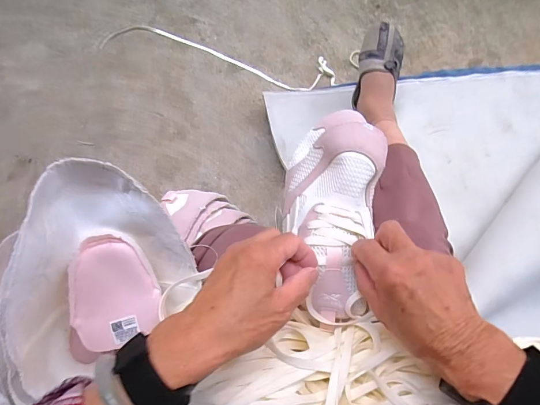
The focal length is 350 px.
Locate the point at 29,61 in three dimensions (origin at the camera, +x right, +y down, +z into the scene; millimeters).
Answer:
(-613, -359, 884)

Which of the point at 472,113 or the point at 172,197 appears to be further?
the point at 472,113

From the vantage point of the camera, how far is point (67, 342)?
34.9 cm

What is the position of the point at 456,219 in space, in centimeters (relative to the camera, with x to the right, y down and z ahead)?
(38.1, 3.5, 71.1)

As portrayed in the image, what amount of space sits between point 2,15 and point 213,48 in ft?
1.88

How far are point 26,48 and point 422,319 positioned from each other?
1.09 meters

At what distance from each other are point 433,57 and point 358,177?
2.114 feet

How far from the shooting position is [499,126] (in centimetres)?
76.7

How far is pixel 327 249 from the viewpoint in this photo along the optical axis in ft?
1.13

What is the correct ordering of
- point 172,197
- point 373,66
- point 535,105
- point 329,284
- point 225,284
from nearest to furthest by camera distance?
point 225,284
point 329,284
point 172,197
point 373,66
point 535,105

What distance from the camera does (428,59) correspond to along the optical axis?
826mm

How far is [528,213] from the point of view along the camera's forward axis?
66.4 centimetres

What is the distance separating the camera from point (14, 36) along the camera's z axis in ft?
2.95

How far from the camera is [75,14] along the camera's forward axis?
905mm

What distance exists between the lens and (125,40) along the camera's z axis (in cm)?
88.6

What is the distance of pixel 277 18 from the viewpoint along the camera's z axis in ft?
2.86

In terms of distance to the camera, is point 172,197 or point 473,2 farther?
point 473,2

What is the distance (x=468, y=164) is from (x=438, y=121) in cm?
11.8

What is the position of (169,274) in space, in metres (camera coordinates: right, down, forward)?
(-0.108, 0.078, 0.376)

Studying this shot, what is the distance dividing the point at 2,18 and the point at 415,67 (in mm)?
1060

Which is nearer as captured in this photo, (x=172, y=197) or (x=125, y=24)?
(x=172, y=197)

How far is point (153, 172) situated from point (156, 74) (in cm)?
25.6

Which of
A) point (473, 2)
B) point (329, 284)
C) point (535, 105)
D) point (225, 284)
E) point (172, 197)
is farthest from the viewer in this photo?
point (473, 2)
